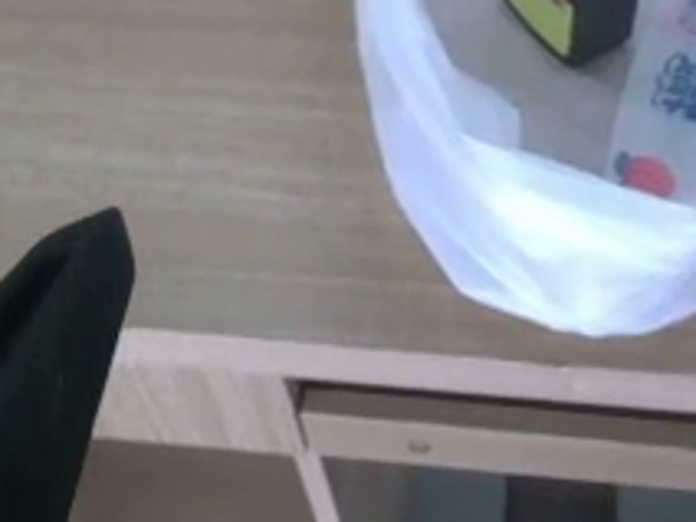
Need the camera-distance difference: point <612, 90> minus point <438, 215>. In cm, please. ~8.5 centimeters
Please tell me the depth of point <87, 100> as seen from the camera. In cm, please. ~49.0 centimeters
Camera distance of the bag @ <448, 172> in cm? ~35.6 centimeters
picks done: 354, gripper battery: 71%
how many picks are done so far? 354 picks
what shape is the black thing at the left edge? tapered, with a blunt point
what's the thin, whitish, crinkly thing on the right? It's a plastic bag.
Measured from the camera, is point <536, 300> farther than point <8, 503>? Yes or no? yes
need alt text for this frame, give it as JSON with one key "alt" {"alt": "A white plastic bag on a wood-grain desk with a drawer below, and a dark pointed shape at the left edge"}
